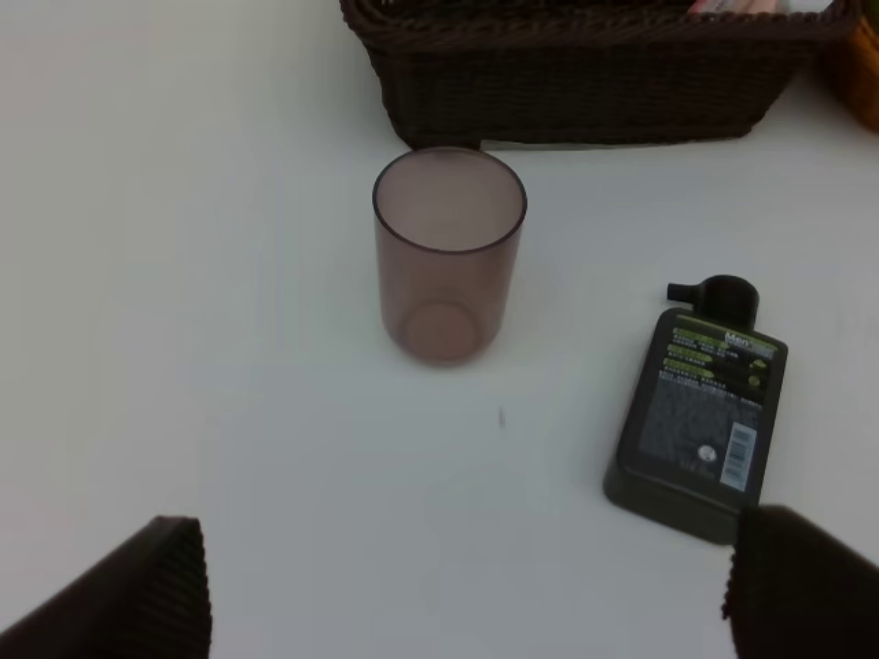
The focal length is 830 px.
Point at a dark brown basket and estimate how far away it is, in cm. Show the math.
Position in the image: (532, 72)
Opposite edges: (378, 74), (793, 74)
Size in pixels = 793 - 378 = 415 px
Physical size ≈ 24.3 cm
Distance = focal length · physical size / size in pixels = 830 · 24.3 / 415 = 48.6 cm
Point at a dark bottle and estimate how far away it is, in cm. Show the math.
Position in the image: (688, 466)
Opposite edges: (639, 381), (772, 425)
Size in pixels = √((772 - 639)² + (425 - 381)²) = 140 px
Physical size ≈ 6.2 cm
Distance = focal length · physical size / size in pixels = 830 · 6.2 / 140 = 36.8 cm
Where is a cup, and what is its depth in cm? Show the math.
Position in the image: (449, 205)
Opposite edges: (450, 147), (450, 363)
Size in pixels = 363 - 147 = 216 px
Physical size ≈ 10.8 cm
Distance = focal length · physical size / size in pixels = 830 · 10.8 / 216 = 41.5 cm
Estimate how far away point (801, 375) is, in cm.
44.6
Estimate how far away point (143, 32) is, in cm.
58.0
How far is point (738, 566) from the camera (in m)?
0.120
